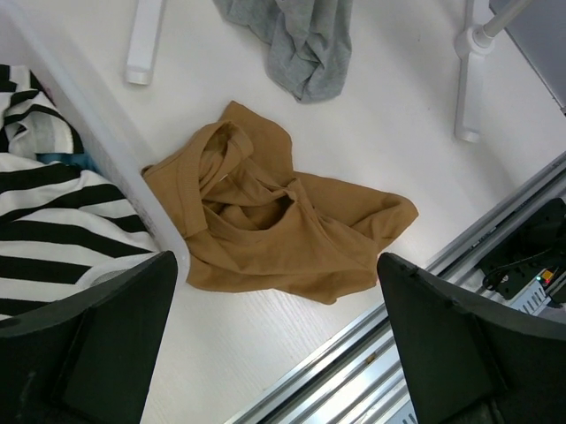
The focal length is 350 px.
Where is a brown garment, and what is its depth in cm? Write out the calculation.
Position in the image: (262, 224)
Opposite edges: (161, 162), (373, 284)
Size in pixels = sqrt((373 - 161)**2 + (284 - 162)**2) = 245 px
Real size ~ 28.8 cm
Depth = focal length * real size / size in pixels = 350 * 28.8 / 245 = 41.1 cm
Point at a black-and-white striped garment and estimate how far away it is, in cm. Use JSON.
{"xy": [72, 230], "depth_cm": 32.2}
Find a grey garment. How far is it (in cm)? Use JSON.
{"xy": [307, 31], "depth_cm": 43.7}
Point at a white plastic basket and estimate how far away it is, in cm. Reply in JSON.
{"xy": [22, 48], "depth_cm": 34.4}
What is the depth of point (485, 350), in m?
0.07
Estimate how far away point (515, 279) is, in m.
0.51
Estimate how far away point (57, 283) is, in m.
0.33
